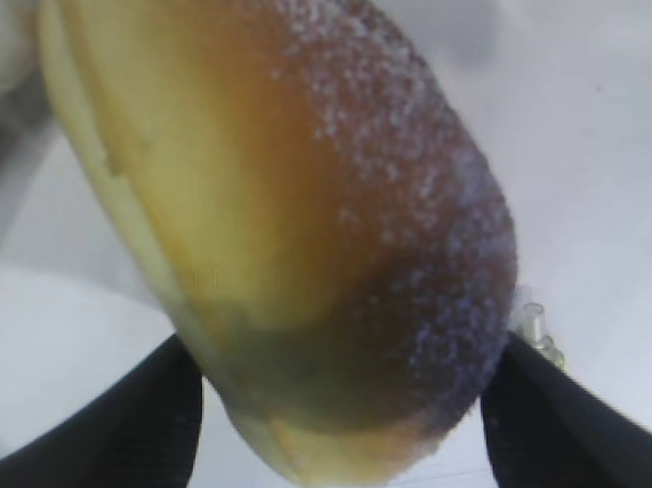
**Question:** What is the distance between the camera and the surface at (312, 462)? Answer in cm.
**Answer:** The depth is 9.8 centimetres.

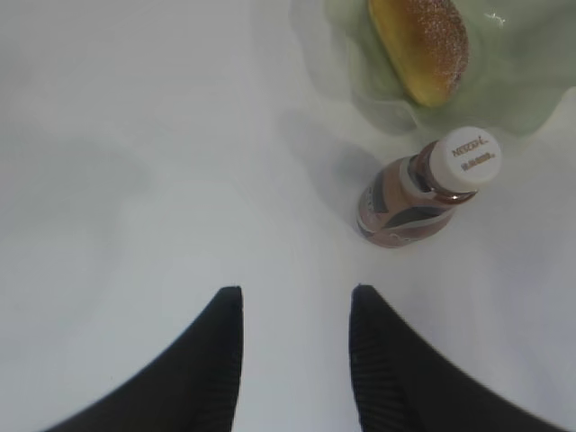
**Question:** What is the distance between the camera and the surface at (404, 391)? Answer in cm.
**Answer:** The depth is 7.2 centimetres.

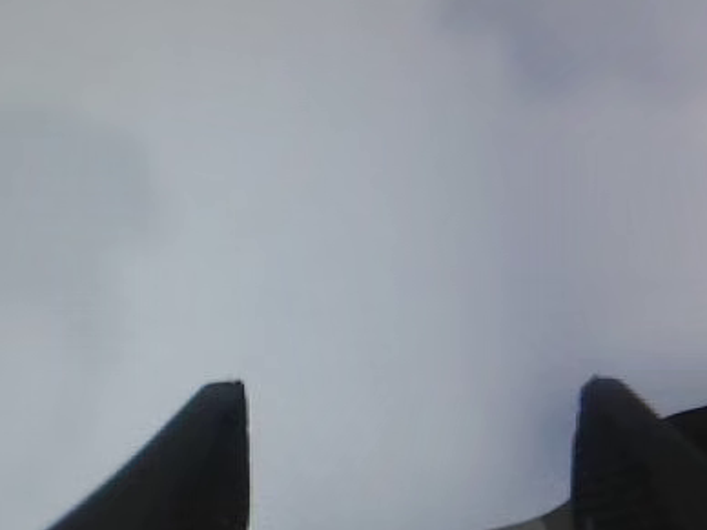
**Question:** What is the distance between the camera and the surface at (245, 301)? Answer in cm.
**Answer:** The depth is 32.1 centimetres.

